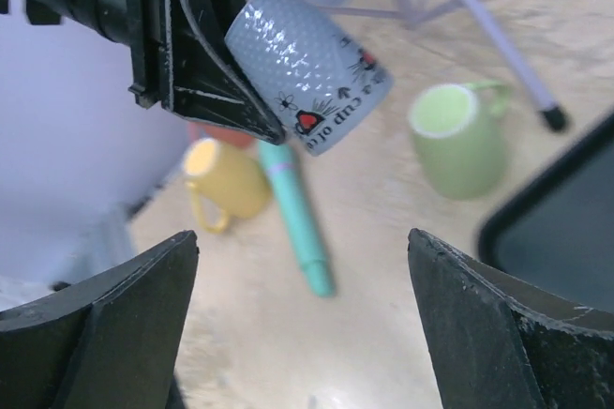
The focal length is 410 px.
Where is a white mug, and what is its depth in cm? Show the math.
Position in the image: (321, 83)
Endpoints: (244, 7), (359, 122)
Apparent span = √((359 − 244)² + (122 − 7)²) = 163 px
Actual span ≈ 8.9 cm
Distance = focal length × actual span / apparent span = 410 × 8.9 / 163 = 22.4 cm
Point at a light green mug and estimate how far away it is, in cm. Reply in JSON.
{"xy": [457, 137], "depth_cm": 34.4}
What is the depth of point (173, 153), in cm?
73.6
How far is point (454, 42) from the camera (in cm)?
50.7
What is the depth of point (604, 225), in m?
0.338
